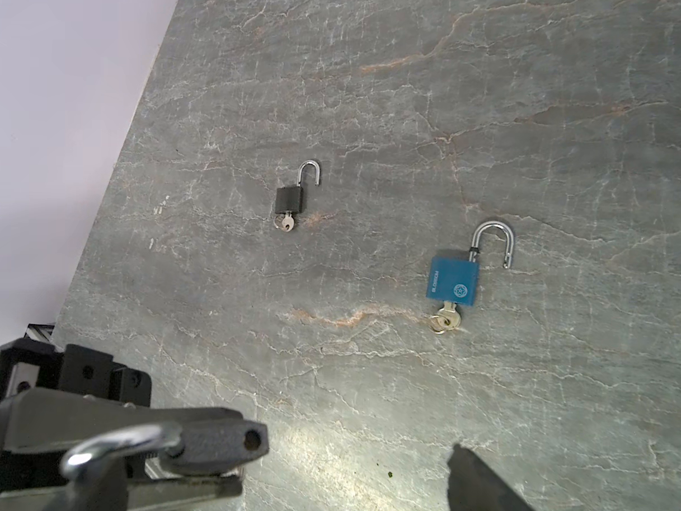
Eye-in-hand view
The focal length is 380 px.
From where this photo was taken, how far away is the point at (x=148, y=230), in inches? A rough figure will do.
I'd estimate 21 inches.
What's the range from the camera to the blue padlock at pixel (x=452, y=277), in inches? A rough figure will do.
Around 13 inches.
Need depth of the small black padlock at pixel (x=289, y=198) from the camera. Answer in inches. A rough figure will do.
The small black padlock at pixel (x=289, y=198) sits about 17 inches away.
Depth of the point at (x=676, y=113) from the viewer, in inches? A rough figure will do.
12 inches.
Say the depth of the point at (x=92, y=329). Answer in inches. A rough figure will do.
About 21 inches.
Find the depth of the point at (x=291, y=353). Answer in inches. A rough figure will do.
I'd estimate 16 inches.
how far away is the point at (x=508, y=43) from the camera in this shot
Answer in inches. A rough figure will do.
15 inches, roughly.
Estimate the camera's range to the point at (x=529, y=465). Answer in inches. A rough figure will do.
12 inches, roughly.
